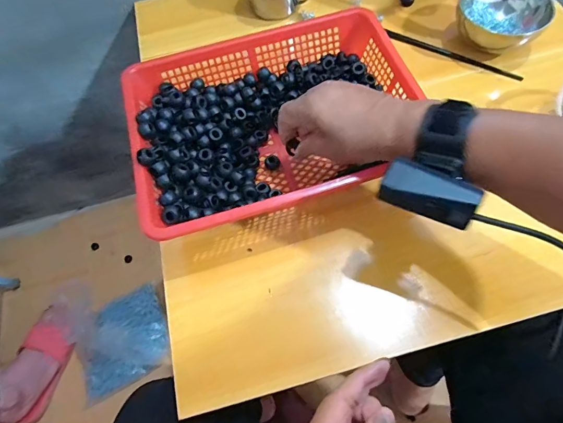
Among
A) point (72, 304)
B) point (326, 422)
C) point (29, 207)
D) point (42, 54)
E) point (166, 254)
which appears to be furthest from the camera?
point (29, 207)

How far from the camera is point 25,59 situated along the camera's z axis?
0.65m

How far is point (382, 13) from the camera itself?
0.56 metres

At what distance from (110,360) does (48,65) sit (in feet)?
1.91

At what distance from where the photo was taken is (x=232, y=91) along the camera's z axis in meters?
0.45

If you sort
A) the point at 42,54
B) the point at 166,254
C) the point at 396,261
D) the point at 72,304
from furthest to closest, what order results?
1. the point at 72,304
2. the point at 42,54
3. the point at 396,261
4. the point at 166,254

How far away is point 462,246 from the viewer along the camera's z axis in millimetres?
378

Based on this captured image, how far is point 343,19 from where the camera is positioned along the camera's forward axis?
1.480 ft

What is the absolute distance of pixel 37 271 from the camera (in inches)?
40.34

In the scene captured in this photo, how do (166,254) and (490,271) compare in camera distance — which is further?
(166,254)

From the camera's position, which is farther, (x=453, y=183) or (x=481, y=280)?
(x=481, y=280)

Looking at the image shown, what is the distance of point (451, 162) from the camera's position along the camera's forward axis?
0.938 feet

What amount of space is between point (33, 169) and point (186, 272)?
71.4cm

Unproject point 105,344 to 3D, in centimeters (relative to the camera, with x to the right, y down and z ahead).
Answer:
(-36.1, 27.3, 79.9)

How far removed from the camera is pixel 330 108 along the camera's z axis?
0.32 metres

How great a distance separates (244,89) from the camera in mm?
460

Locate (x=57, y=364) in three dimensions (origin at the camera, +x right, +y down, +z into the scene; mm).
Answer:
(-450, 307, 782)

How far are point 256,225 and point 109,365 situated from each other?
0.60m

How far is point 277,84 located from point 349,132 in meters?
0.17

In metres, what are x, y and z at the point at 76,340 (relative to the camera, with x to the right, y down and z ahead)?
(-0.417, 0.264, 0.793)

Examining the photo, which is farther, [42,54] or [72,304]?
[72,304]

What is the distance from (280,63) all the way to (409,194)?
10.78 inches
